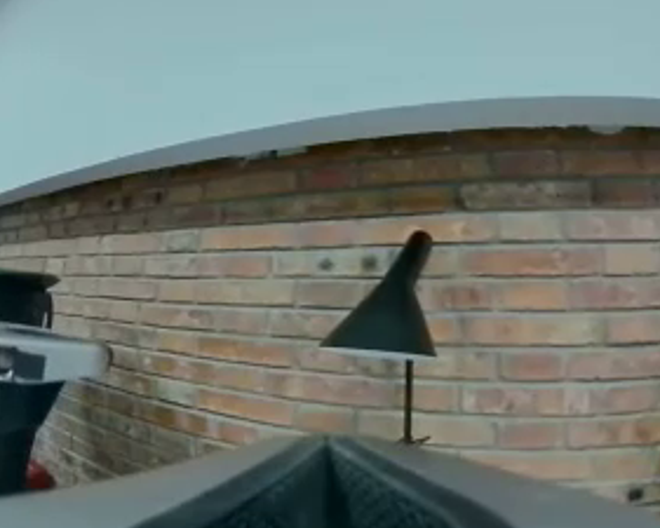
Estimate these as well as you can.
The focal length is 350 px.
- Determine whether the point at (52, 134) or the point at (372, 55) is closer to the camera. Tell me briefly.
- The point at (372, 55), by the look of it.
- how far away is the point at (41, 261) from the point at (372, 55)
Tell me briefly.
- That's roughly 120.4 cm.
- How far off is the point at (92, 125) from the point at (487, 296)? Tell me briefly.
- The distance is about 98.1 cm.
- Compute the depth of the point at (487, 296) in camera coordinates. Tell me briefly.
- Looks like 58.9 cm.
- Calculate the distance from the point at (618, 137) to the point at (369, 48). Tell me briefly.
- The distance is about 48.9 cm.
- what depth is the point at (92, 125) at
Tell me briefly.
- It's about 76.3 cm away.
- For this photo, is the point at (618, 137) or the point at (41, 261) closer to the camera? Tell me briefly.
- That's the point at (618, 137).
